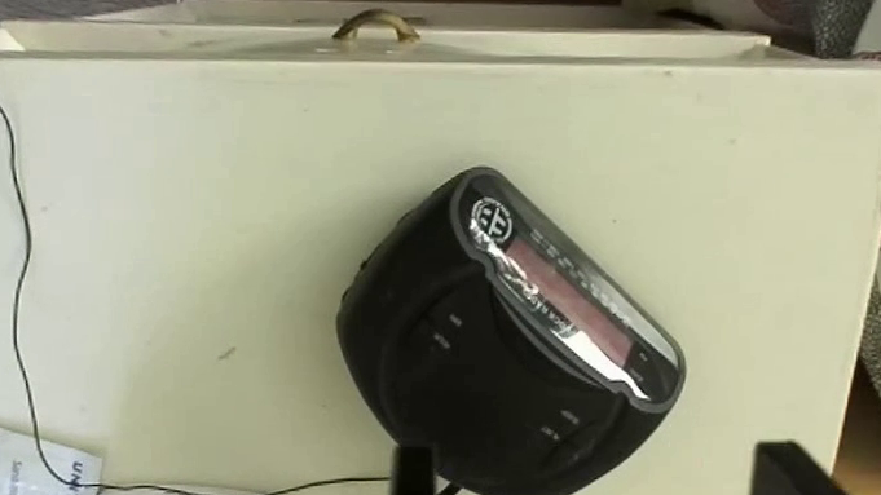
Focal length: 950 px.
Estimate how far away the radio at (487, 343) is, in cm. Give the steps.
True size: about 13.6 cm
Edge pixels: (380, 242), (618, 467)
Size in pixels = sqrt((618 - 380)^2 + (467 - 242)^2) = 328 px
Depth = focal length * true size / size in pixels = 950 * 13.6 / 328 = 39.4 cm
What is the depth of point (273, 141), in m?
0.388
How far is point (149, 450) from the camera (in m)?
0.449
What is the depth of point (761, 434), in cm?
43.8
